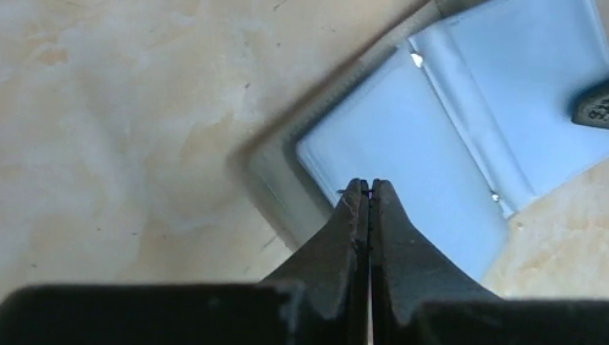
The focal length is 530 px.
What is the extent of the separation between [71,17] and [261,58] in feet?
0.185

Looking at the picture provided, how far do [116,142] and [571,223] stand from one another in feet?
0.714

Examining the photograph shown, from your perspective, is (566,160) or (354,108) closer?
(354,108)

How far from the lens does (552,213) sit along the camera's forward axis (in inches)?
9.86

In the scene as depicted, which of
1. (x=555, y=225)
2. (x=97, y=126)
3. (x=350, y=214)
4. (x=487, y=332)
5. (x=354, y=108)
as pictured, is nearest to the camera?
(x=487, y=332)

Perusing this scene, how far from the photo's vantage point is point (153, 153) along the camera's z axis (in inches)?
6.43

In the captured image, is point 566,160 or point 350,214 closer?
point 350,214

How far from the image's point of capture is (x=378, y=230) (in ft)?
0.355

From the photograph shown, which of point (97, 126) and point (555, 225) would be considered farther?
point (555, 225)

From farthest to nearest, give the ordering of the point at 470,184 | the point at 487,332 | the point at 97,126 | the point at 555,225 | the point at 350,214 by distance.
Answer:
1. the point at 555,225
2. the point at 470,184
3. the point at 97,126
4. the point at 350,214
5. the point at 487,332

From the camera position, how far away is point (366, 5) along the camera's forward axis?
0.639 feet

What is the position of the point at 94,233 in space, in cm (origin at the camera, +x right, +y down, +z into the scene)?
(-5.8, 1.6, 15.7)

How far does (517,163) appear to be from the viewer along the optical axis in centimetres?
21.0

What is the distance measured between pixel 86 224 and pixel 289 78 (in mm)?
76

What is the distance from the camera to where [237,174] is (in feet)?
0.577

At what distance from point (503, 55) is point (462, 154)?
0.136 feet

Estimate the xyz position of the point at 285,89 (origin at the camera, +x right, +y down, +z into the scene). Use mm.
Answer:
(-6, -28, 182)

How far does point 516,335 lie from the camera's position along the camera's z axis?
0.107ft

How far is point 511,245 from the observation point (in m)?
0.237

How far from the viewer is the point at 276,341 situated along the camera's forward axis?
1.39 inches

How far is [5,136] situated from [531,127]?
0.179 metres

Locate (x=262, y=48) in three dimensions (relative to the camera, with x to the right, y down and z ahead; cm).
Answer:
(-1.4, -4.2, 17.7)

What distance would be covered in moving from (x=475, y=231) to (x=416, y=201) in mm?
34
